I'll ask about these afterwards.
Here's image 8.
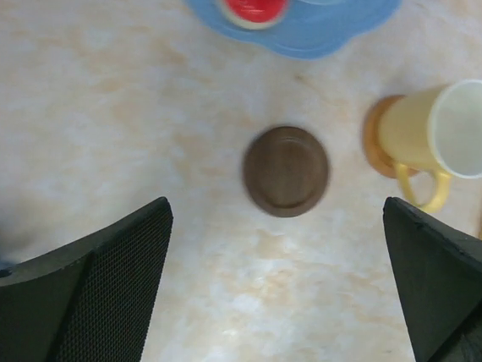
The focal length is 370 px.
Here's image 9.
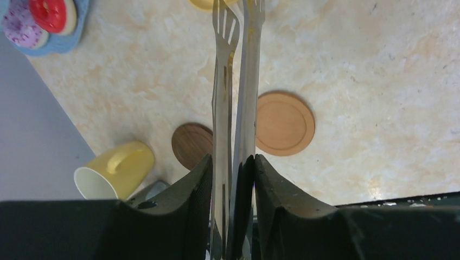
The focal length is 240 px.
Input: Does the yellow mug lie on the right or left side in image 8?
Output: right
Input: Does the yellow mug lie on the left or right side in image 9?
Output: left
